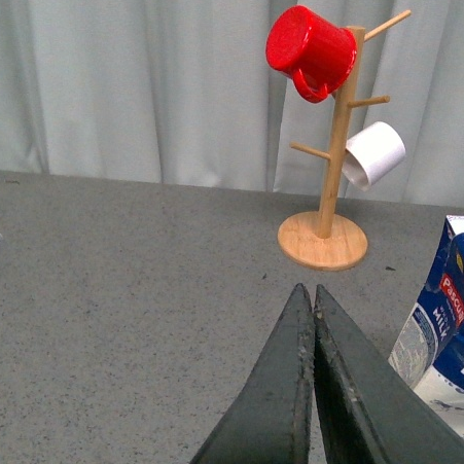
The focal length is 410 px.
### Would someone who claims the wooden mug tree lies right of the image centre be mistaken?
no

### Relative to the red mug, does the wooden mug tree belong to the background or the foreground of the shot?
the background

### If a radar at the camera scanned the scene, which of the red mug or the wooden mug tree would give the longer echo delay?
the wooden mug tree

